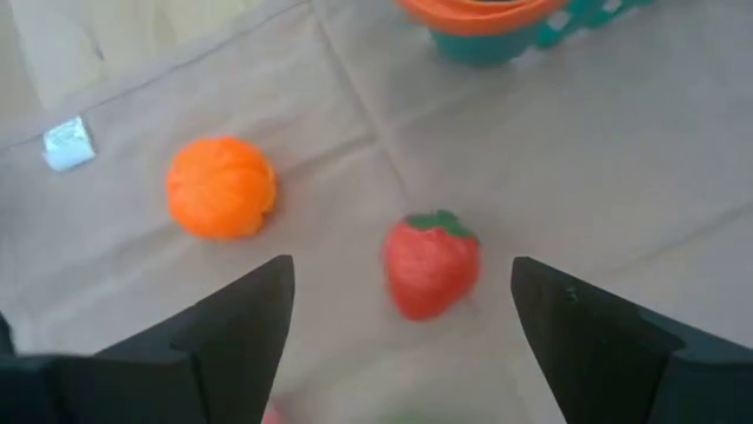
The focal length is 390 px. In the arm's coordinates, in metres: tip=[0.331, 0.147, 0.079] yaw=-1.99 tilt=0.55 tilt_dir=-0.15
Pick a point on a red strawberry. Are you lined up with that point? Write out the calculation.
Red strawberry: at (432, 264)
Spot straight below the gripper: (421, 277)
Offset right in the image ≈ 0.004 m
Offset up in the image ≈ 0.005 m
Image right, in the arm's axes = (cos(yaw), sin(yaw)) = (cos(-1.99), sin(-1.99)) = (-0.407, -0.913)
Image up, in the arm's axes = (-sin(yaw), cos(yaw)) = (0.913, -0.407)
Move = offset right · image right + offset up · image up = 0.004 · (-0.407, -0.913) + 0.005 · (0.913, -0.407) = (0.003, -0.006) m
Goal = tip + move = (0.331, 0.147) + (0.003, -0.006) = (0.334, 0.141) m
Length of the move = √(0.003² + (-0.006)²) = 0.007 m
Lined up (within 0.02 m)? 0.007 < 0.02, so yes
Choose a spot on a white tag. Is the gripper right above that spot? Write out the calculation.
White tag: at (67, 143)
Spot straight below the gripper: (421, 277)
Offset right in the image ≈ -0.212 m
Offset up in the image ≈ 0.080 m
Image right, in the arm's axes = (cos(yaw), sin(yaw)) = (cos(-1.99), sin(-1.99)) = (-0.407, -0.913)
Image up, in the arm's axes = (-sin(yaw), cos(yaw)) = (0.913, -0.407)
Move = offset right · image right + offset up · image up = -0.212 · (-0.407, -0.913) + 0.080 · (0.913, -0.407) = (0.159, 0.161) m
Goal = tip + move = (0.331, 0.147) + (0.159, 0.161) = (0.490, 0.308) m
Length of the move = √(0.159² + 0.161²) = 0.226 m
Lined up (within 0.02 m)? 0.226 ≥ 0.02, so no
